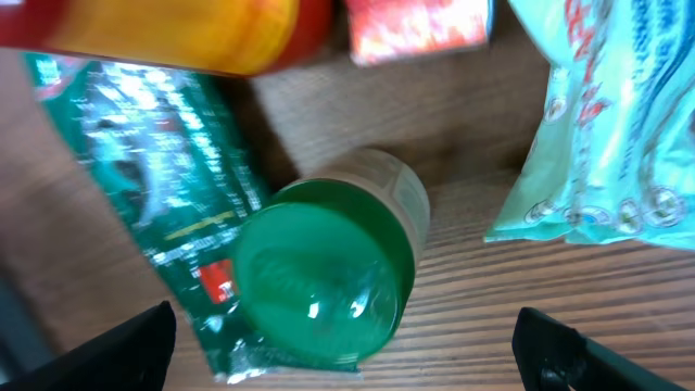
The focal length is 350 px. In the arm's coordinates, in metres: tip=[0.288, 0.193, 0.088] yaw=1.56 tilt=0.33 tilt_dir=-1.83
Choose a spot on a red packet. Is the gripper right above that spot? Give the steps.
Red packet: pixel (402, 28)
Spot straight below the gripper: (362, 285)
Error right in the image: about -0.003 m
Error up in the image: about 0.080 m
Image right, in the arm's axes = (cos(yaw), sin(yaw)) = (cos(1.56), sin(1.56)) = (0.011, 1.000)
Image up, in the arm's axes = (-sin(yaw), cos(yaw)) = (-1.000, 0.011)
Move = error right * image right + error up * image up = -0.003 * (0.011, 1.000) + 0.080 * (-1.000, 0.011) = (-0.080, -0.002) m
Target = tip + move = (0.288, 0.193) + (-0.080, -0.002) = (0.208, 0.191) m
Distance to move = sqrt((-0.080)^2 + (-0.002)^2) = 0.080 m
Lined up (within 0.02 m)? 0.080 >= 0.02, so no
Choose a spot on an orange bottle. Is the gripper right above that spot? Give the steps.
Orange bottle: pixel (237, 37)
Spot straight below the gripper: (362, 285)
Error right in the image: about -0.048 m
Error up in the image: about 0.074 m
Image right, in the arm's axes = (cos(yaw), sin(yaw)) = (cos(1.56), sin(1.56)) = (0.011, 1.000)
Image up, in the arm's axes = (-sin(yaw), cos(yaw)) = (-1.000, 0.011)
Move = error right * image right + error up * image up = -0.048 * (0.011, 1.000) + 0.074 * (-1.000, 0.011) = (-0.075, -0.047) m
Target = tip + move = (0.288, 0.193) + (-0.075, -0.047) = (0.213, 0.146) m
Distance to move = sqrt((-0.075)^2 + (-0.047)^2) = 0.089 m
Lined up (within 0.02 m)? 0.089 >= 0.02, so no
